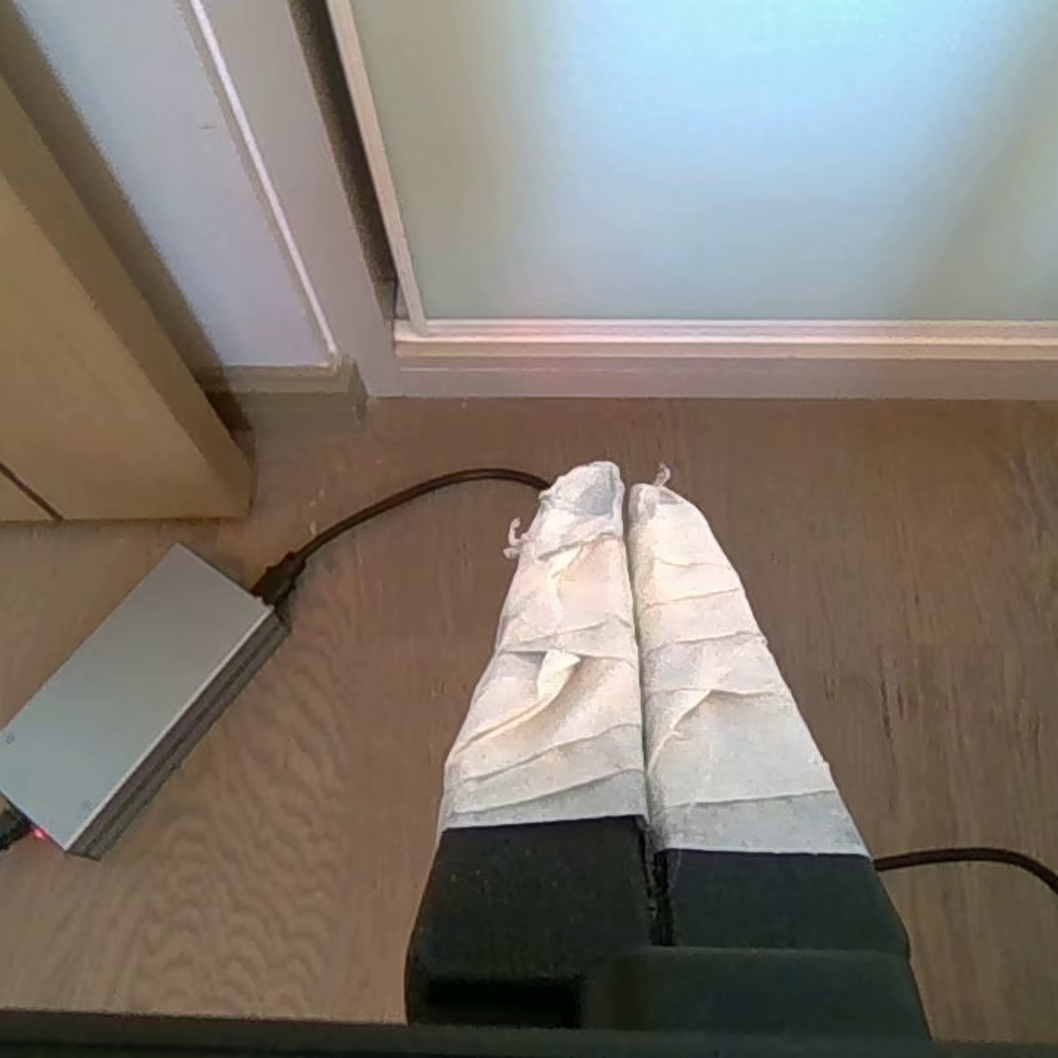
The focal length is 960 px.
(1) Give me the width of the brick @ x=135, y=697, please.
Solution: 11.5 centimetres
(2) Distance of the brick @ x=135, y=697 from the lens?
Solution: 69.9 centimetres
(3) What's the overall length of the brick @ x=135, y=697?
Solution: 22.0 centimetres
